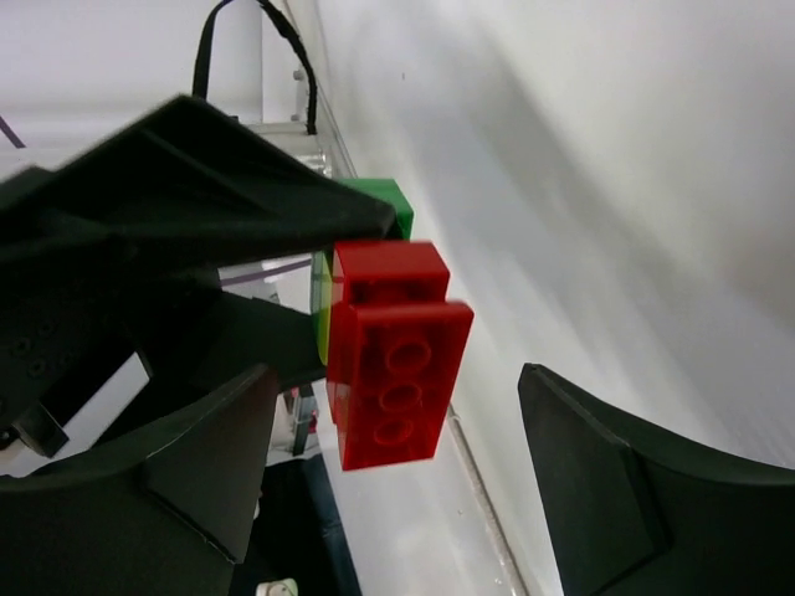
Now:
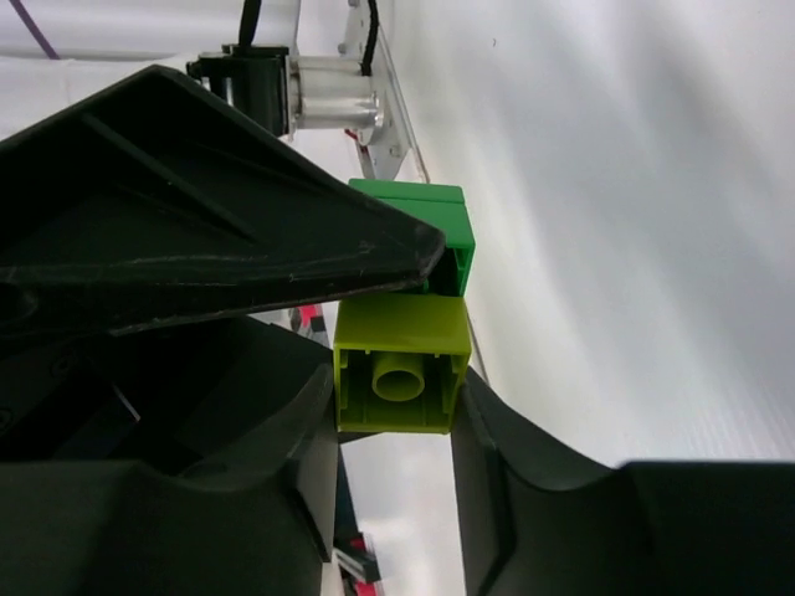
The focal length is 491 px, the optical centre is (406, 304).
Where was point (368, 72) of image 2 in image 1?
[313, 131]
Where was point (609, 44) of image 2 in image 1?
[480, 44]
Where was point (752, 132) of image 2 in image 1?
[589, 79]
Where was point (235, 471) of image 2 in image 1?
on the gripper
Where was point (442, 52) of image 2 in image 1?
[368, 97]
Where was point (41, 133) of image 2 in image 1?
moved
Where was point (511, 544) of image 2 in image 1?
on the gripper
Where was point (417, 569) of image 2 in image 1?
out of view
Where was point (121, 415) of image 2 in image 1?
moved
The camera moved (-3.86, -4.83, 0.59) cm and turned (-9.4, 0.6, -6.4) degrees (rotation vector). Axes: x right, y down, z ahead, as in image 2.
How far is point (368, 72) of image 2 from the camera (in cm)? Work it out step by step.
In image 1: (313, 131)
Lens distortion: small
Without the rotation = (313, 131) rotated by (9.4, -0.6, 6.4) degrees = (326, 23)
Shift in y = 23 - 72 = -49 px
Pixels from centre = 23 - 304 = -281 px
Depth = (focal length * move down - pixels from centre * move ahead) / shift = (491 * (-4.83) - (-281) * 0.59) / (-49) = (-2371.53 - (-165.79)) / (-49) = -2205.74 / (-49) = 45.0 cm
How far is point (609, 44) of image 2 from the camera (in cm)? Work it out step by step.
In image 1: (480, 44)
Lens distortion: small
Without the rotation = (480, 44) rotated by (9.4, -0.6, 6.4) degrees = (519, -58)
Shift in y = -58 - 44 = -102 px
Pixels from centre = -58 - 304 = -362 px
Depth = (focal length * move down - pixels from centre * move ahead) / shift = (491 * (-4.83) - (-362) * 0.59) / (-102) = (-2371.53 - (-213.58)) / (-102) = -2157.95 / (-102) = 21.2 cm
